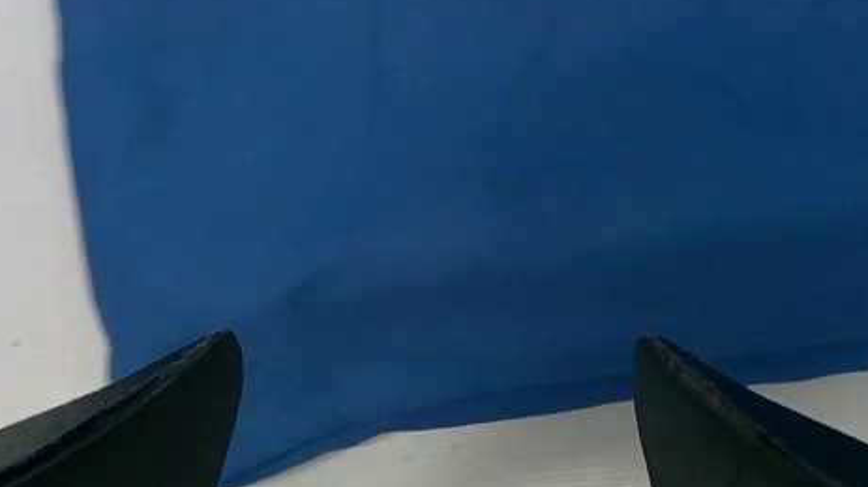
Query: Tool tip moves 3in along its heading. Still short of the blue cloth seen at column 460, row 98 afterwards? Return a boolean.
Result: true
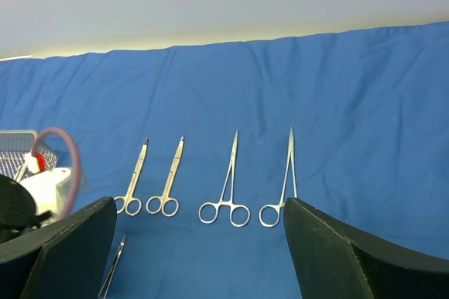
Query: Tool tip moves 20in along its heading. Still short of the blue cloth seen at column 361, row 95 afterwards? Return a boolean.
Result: false
